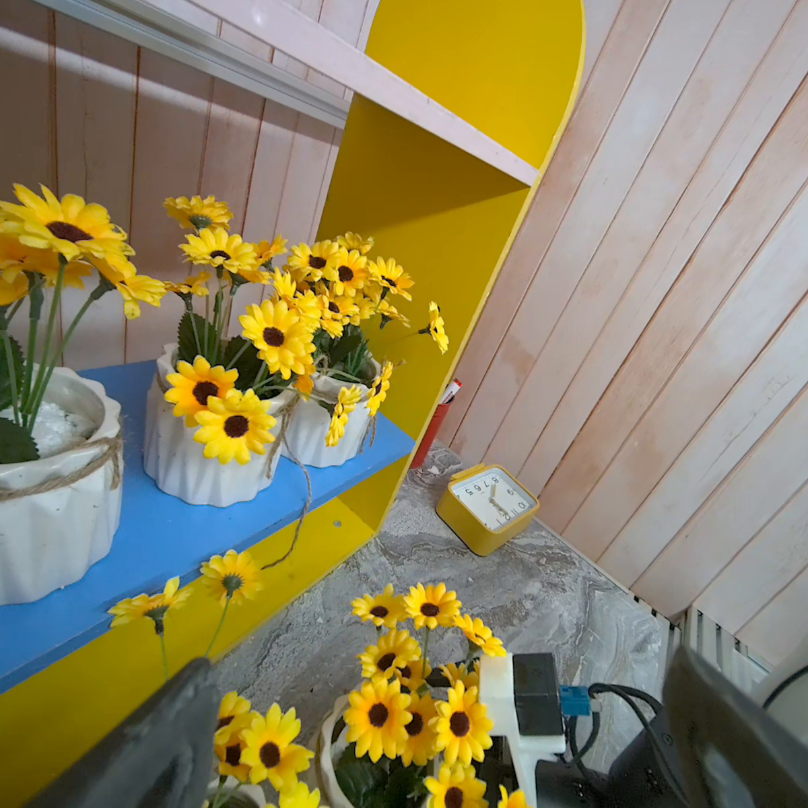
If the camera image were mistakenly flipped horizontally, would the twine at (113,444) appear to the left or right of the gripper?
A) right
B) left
A
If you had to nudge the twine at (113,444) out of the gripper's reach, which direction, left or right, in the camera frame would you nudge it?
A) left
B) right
A
